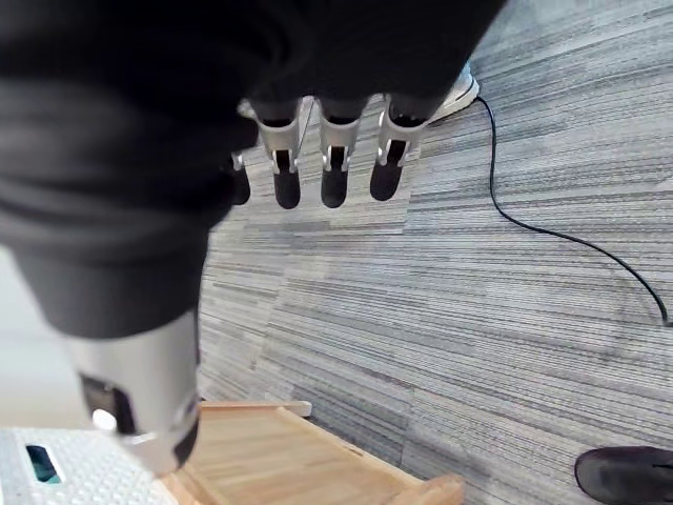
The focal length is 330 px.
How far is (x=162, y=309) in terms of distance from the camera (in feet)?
0.209

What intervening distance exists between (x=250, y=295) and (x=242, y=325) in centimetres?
10.1

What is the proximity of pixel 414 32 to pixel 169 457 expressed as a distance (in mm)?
110

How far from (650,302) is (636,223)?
12.5 cm

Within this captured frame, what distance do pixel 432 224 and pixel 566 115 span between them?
1.001ft

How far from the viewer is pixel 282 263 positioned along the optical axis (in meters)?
1.019

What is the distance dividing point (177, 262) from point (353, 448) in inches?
23.63

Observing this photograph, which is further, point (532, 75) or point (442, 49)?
point (532, 75)

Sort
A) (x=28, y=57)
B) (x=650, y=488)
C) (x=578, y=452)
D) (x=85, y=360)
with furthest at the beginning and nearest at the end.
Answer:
(x=578, y=452)
(x=650, y=488)
(x=85, y=360)
(x=28, y=57)

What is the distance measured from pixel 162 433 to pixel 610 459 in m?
0.592

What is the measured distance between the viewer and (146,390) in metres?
0.069

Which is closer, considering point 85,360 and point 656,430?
point 85,360

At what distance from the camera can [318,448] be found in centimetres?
53.2

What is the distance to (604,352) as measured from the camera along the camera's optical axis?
0.497 m

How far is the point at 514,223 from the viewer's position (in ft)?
2.036

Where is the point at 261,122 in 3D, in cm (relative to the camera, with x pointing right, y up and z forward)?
(-2.9, 6.3, 14.0)

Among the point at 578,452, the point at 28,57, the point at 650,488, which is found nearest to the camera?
the point at 28,57

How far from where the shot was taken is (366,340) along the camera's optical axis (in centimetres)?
74.5

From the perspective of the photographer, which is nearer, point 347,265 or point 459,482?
point 459,482

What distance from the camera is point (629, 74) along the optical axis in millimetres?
568

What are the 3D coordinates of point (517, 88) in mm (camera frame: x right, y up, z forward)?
(390, 377, 682)

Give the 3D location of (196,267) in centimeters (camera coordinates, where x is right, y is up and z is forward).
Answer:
(-2.7, 0.1, 6.7)

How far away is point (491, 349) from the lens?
23.11 inches
